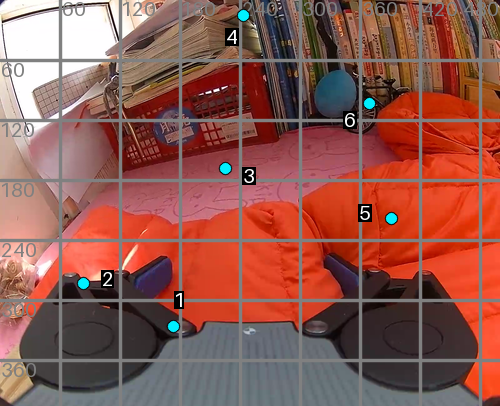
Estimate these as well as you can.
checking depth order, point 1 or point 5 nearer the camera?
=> Point 1 is nearer the lens.
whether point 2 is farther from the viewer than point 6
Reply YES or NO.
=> NO
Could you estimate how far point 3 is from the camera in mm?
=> Point 3 sits about 329 millimetres away.
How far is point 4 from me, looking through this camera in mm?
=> I'd say 293 millimetres.
